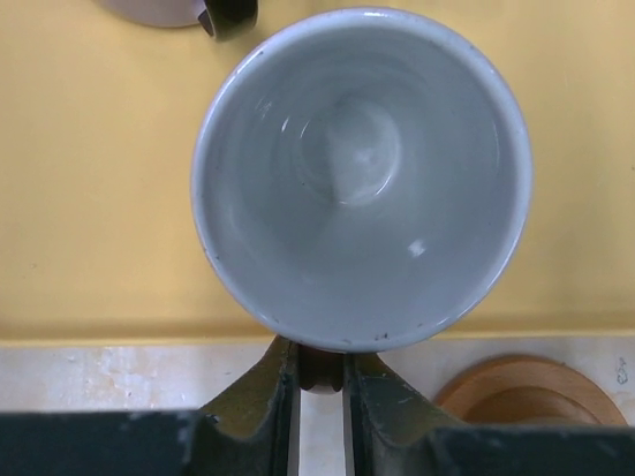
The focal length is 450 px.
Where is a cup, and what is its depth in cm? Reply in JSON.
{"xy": [360, 181], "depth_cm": 12.9}
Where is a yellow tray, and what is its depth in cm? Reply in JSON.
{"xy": [76, 104], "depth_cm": 17.6}
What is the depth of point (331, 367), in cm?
12.6
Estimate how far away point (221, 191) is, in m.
0.098
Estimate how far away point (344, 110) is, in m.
0.118
